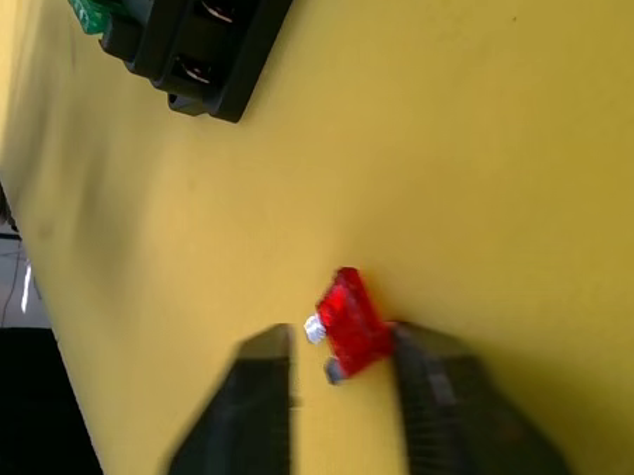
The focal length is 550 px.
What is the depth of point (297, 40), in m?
0.12
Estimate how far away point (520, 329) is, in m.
0.08
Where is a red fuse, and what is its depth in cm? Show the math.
Position in the image: (349, 325)
Endpoints: (324, 292), (369, 367)
Size in pixels = √((369 - 324)² + (367 - 292)²) = 87 px
Physical size ≈ 1.7 cm
Depth = focal length · physical size / size in pixels = 550 · 1.7 / 87 = 10.7 cm
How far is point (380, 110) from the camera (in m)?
0.10
